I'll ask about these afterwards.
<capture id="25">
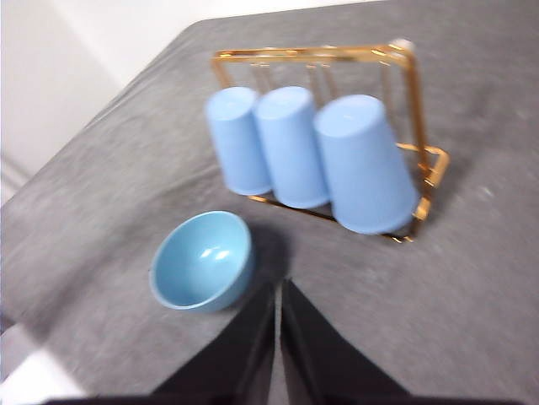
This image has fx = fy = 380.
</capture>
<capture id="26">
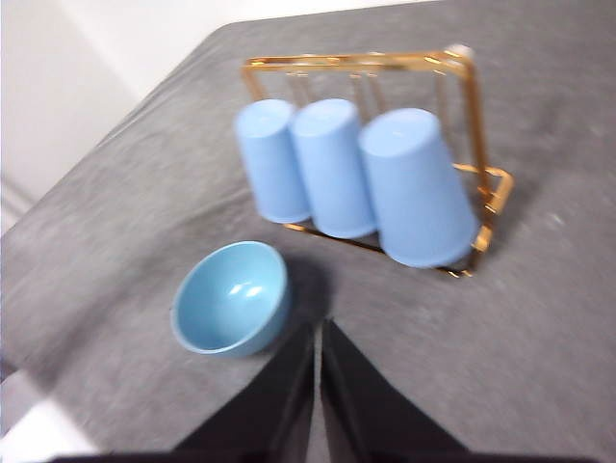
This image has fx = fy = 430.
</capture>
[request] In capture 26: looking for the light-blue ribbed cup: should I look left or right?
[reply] right
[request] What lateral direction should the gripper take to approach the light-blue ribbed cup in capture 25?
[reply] right
